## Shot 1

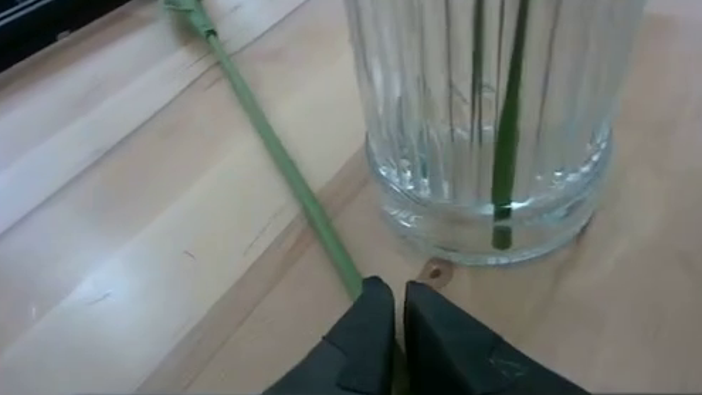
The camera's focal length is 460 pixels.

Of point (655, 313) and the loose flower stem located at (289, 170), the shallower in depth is point (655, 313).
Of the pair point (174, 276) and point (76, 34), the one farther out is point (76, 34).
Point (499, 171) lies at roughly 0.10 m from the camera.
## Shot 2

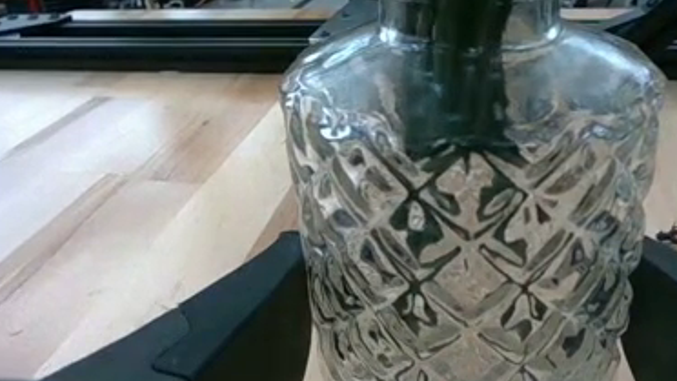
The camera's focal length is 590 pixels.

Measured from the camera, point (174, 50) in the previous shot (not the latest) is 0.24 m away.
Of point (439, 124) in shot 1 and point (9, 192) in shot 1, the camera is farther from point (9, 192) in shot 1.
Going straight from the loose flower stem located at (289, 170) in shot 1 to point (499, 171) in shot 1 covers 0.07 m.
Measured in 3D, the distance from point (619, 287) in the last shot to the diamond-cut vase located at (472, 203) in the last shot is 0.03 m.
